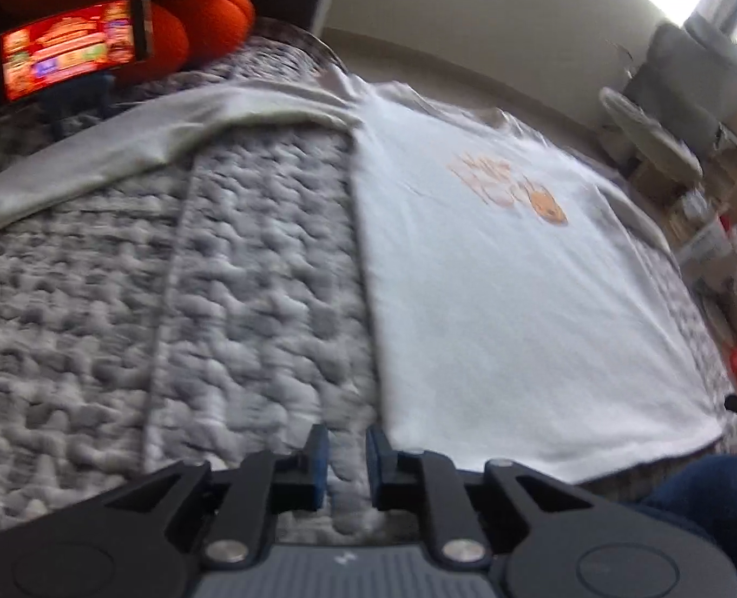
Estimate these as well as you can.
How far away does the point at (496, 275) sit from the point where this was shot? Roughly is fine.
~284 mm
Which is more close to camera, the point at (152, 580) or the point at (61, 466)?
The point at (152, 580)
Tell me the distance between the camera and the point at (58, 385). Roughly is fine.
~162 mm
